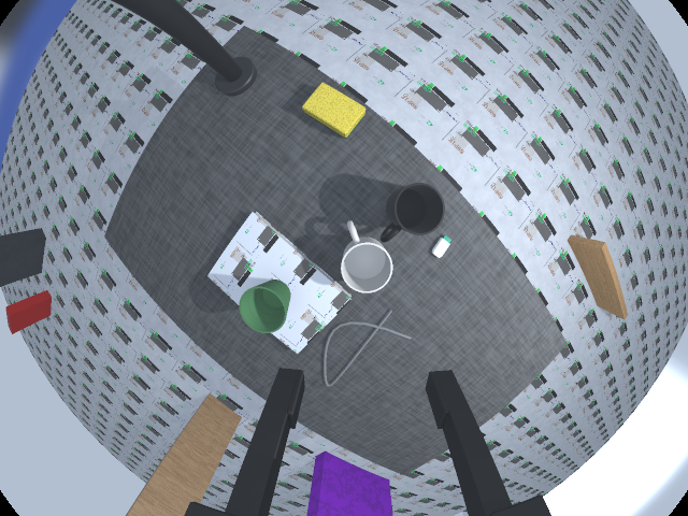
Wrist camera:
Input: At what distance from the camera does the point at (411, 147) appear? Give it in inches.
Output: I'd estimate 17.1 inches.
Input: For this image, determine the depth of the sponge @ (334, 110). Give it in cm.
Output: That's 39.4 centimeters.
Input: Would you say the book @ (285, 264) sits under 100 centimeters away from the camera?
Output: Yes.
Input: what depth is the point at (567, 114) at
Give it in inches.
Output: It's about 36.2 inches away.
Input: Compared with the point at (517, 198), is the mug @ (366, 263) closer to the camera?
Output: Yes.
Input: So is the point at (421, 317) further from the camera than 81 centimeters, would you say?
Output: No.
